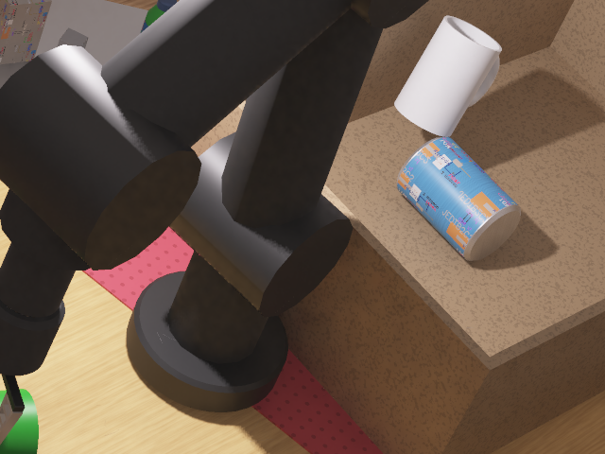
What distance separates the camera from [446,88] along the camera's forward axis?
83.15 inches

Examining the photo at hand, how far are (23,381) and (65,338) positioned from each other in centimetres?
6.8

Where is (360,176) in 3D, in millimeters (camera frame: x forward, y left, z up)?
(2173, -58, 51)

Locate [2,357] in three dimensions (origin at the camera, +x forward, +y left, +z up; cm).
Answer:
(158.4, 22.0, -9.5)

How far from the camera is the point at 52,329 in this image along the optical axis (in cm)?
158.3

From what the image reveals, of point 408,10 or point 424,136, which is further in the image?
point 424,136

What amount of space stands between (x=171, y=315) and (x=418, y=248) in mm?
327

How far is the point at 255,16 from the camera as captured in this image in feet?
4.95

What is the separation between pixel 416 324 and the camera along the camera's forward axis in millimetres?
1842

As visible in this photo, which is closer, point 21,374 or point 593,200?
point 21,374

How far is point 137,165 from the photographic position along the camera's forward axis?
1.45 meters

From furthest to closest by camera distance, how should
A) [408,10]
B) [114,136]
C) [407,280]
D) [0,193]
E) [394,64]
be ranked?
[394,64] > [0,193] > [407,280] > [408,10] > [114,136]

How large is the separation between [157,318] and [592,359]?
0.40 meters

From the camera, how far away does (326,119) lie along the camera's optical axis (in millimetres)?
1677

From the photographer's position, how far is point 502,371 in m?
1.82

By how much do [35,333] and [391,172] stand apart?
69.4 cm

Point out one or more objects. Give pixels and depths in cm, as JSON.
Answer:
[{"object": "can", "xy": [458, 198], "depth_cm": 209.9}]

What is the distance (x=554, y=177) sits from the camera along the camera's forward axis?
7.449 ft
